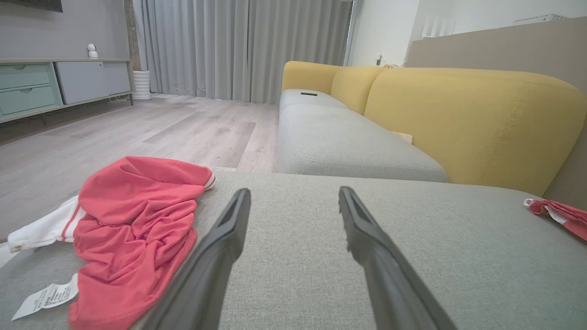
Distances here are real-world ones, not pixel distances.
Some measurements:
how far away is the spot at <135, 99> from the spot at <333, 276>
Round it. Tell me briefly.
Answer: approx 3.51 meters
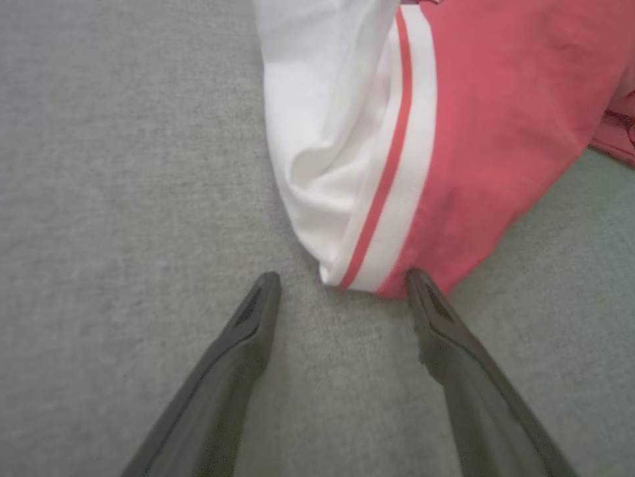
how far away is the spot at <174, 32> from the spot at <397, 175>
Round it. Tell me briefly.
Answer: approx 0.14 meters
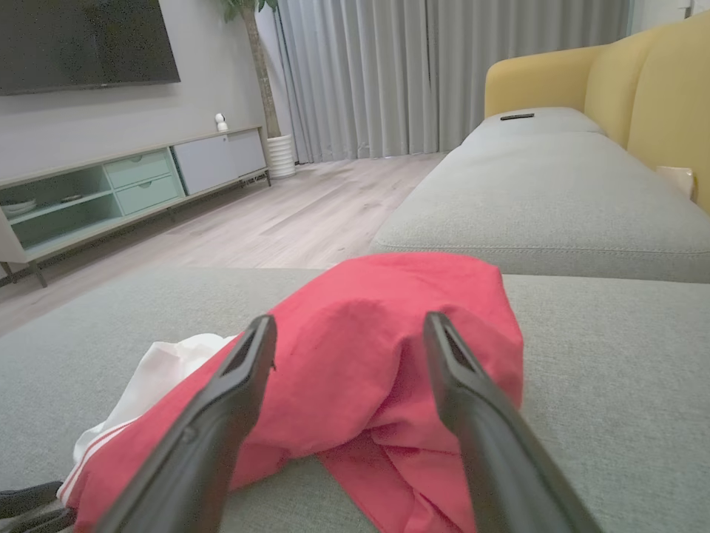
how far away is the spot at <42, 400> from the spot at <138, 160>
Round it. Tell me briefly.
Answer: approx 2.22 meters
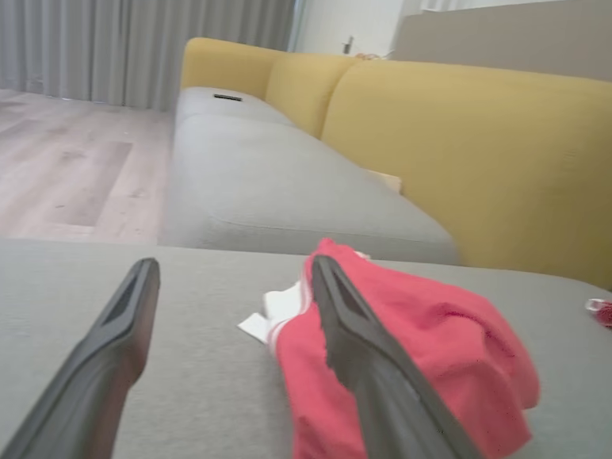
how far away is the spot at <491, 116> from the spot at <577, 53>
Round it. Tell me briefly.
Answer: approx 0.40 meters
